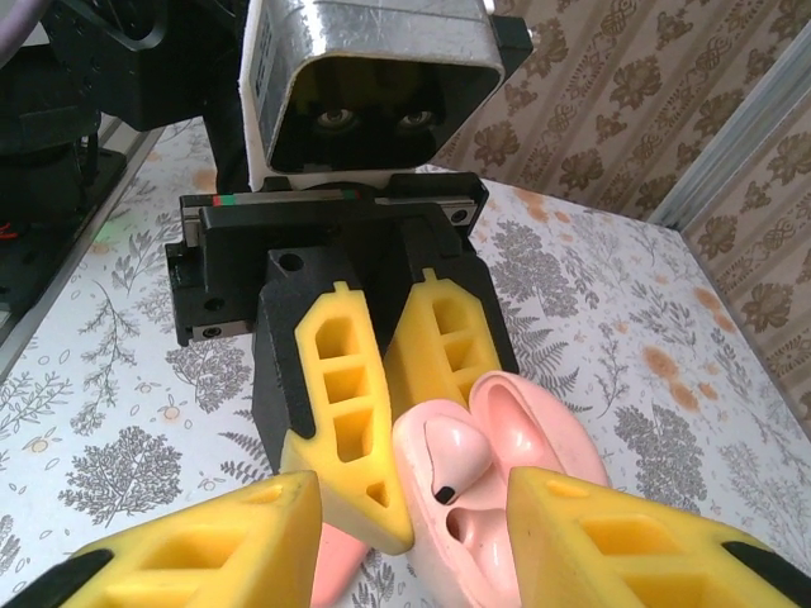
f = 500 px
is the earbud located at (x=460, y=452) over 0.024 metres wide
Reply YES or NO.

NO

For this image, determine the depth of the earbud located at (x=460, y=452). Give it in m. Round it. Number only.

0.11

